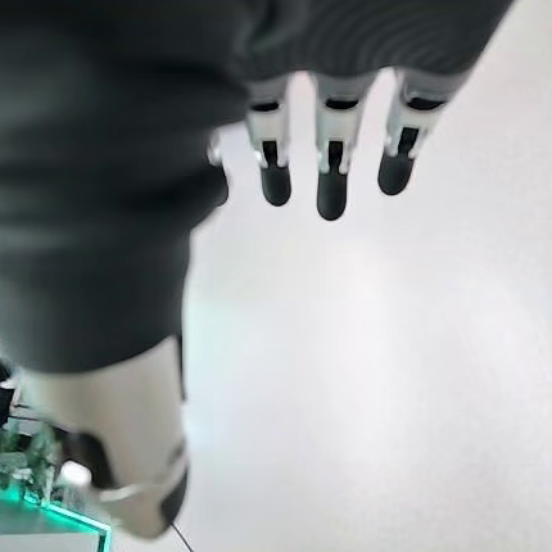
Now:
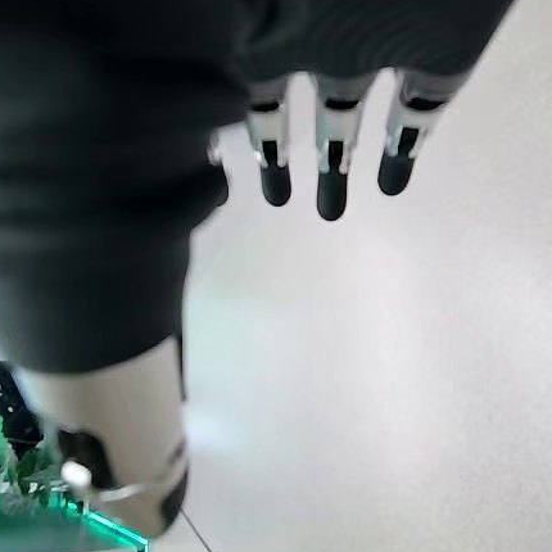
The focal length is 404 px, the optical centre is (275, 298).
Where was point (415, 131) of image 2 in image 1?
on the gripper
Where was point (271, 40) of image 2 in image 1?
on the gripper
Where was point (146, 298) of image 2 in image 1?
on the gripper
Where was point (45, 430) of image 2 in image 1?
on the gripper
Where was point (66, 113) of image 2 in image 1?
on the gripper
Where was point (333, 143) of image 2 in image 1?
on the gripper
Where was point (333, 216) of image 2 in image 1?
on the gripper
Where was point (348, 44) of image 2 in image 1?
on the gripper
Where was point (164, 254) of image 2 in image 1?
on the gripper
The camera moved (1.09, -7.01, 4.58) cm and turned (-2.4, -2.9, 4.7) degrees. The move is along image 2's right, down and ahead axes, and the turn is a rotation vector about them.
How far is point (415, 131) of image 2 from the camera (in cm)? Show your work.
Same point in image 1: it moves with the camera, so can't triangulate
Depth ≈ 13.5 cm
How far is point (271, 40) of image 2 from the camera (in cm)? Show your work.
Same point in image 1: it moves with the camera, so can't triangulate
Depth ≈ 6.8 cm
